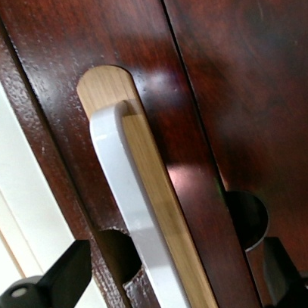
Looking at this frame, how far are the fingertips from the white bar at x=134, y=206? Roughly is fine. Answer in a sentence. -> Distance from the claw tips to the white bar at x=134, y=206 is estimated at 4cm.
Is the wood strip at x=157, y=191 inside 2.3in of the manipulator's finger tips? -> Yes
